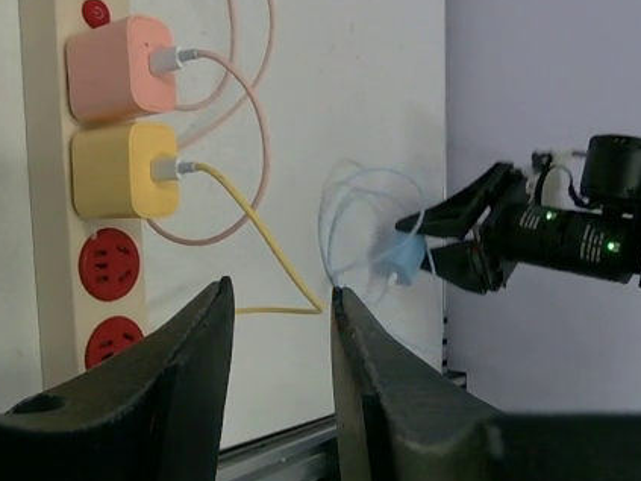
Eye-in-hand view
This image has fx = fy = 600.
Tell me the distance from the camera to point column 325, row 458. Answer: 52.7 centimetres
Give an estimate of the distance between the yellow charger located at column 123, row 170 and the pink charger located at column 121, row 67. Answer: 4.5 centimetres
Tell me the distance between point column 597, row 31 and point column 555, row 123. Answer: 13.2 centimetres
